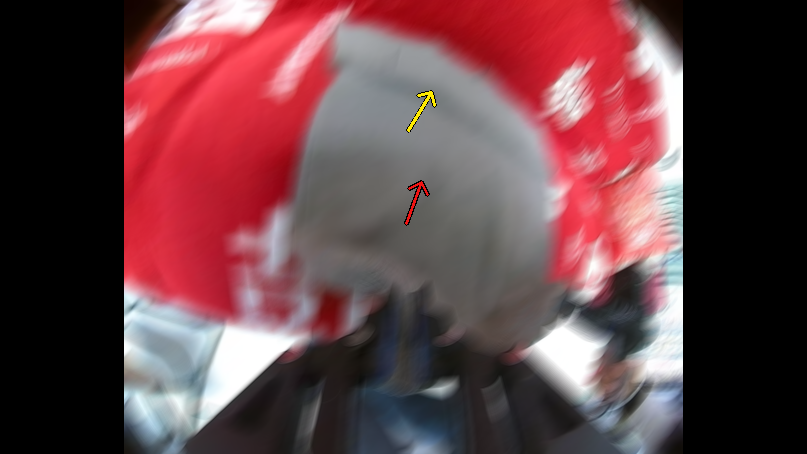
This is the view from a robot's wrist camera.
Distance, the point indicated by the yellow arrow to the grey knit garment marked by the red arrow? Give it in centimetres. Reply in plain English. I get 12.7 centimeters.
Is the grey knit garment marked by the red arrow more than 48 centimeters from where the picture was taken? No
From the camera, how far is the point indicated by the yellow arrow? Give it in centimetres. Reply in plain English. About 22.1 centimeters from the camera.
